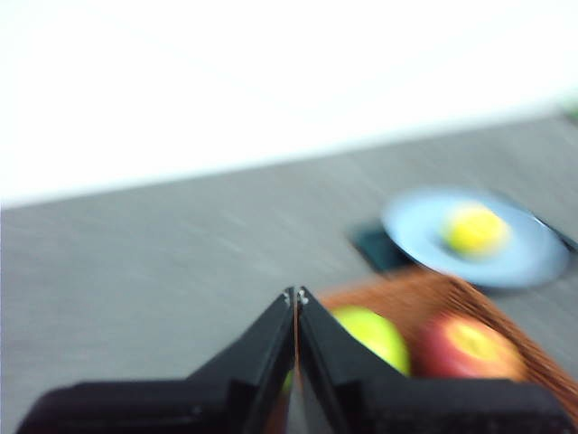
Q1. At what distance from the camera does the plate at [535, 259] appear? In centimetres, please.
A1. 52.3

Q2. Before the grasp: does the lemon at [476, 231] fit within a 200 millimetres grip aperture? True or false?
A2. true

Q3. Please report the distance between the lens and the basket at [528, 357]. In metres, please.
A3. 0.339

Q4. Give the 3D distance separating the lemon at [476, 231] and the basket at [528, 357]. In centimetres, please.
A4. 20.3

